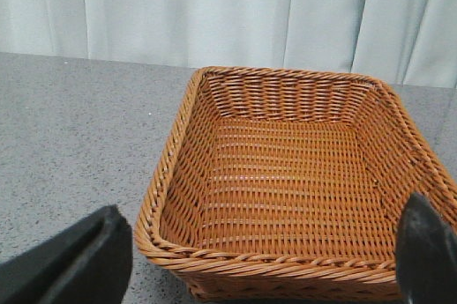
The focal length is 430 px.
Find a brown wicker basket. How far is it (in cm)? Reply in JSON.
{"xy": [295, 192], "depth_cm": 41.8}
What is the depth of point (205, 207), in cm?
38.5
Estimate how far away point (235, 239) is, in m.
0.355
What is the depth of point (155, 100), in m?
0.597
